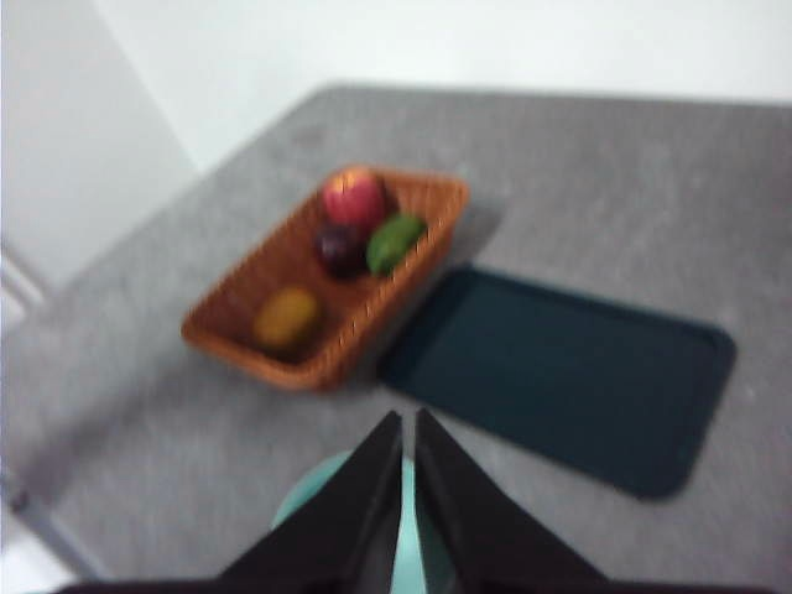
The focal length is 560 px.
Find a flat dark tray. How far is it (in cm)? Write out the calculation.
Pixel: (562, 378)
Opposite edges: (420, 310), (708, 425)
Apparent size = sqrt((708 - 420)**2 + (425 - 310)**2) = 310 px
True size ~ 26.4 cm
Distance from the camera = focal length * true size / apparent size = 560 * 26.4 / 310 = 47.7 cm
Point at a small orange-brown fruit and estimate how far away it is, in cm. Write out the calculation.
Pixel: (287, 317)
Opposite edges: (262, 348), (313, 293)
Apparent size = sqrt((313 - 262)**2 + (348 - 293)**2) = 75 px
True size ~ 7.0 cm
Distance from the camera = focal length * true size / apparent size = 560 * 7.0 / 75 = 52.3 cm
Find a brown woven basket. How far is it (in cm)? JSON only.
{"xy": [329, 354], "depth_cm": 47.1}
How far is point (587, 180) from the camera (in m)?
0.633
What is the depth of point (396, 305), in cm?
54.9
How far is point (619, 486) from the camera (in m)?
0.389
